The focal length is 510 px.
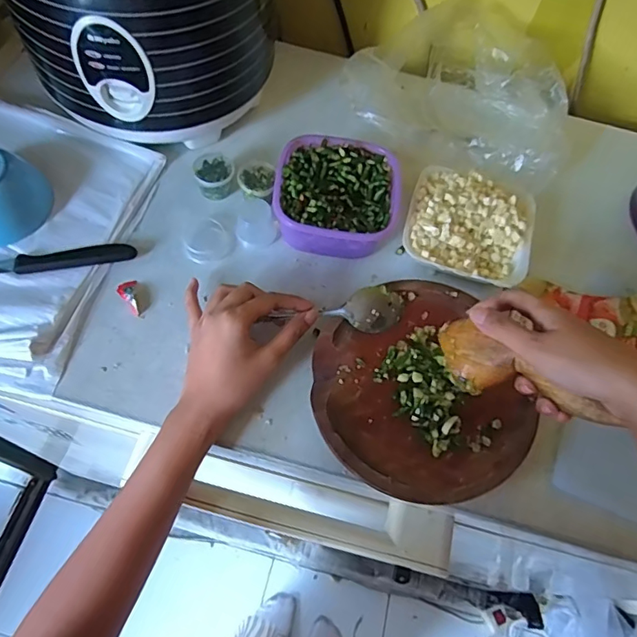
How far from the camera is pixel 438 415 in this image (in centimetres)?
42.9

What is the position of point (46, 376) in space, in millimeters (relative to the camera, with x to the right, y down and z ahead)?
(-233, 50, 436)

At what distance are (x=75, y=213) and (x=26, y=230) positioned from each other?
47mm

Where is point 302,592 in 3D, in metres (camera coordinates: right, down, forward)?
(-0.039, 0.680, 1.259)

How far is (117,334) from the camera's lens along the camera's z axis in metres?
0.456

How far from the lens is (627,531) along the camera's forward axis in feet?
1.396

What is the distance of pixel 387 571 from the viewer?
1.163 metres

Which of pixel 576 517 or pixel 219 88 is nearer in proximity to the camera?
pixel 576 517

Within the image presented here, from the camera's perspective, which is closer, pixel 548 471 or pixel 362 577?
pixel 548 471

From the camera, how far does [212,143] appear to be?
1.837ft

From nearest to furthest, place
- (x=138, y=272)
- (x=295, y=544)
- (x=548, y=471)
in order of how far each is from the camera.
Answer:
1. (x=548, y=471)
2. (x=138, y=272)
3. (x=295, y=544)

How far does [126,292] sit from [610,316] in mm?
457

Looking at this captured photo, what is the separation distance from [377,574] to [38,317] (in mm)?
1006

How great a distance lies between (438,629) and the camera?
1.257m

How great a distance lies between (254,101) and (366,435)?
0.387 meters

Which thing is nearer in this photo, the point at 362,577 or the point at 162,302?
the point at 162,302

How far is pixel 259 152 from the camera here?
1.856 feet

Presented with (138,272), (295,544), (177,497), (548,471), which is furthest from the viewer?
(295,544)

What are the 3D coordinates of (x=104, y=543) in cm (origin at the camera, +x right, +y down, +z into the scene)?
(-15.3, 16.1, 36.3)

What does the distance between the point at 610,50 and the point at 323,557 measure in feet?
3.601

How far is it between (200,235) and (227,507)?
0.835ft

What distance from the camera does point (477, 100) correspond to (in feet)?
2.036

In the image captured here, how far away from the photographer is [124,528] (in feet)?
1.203
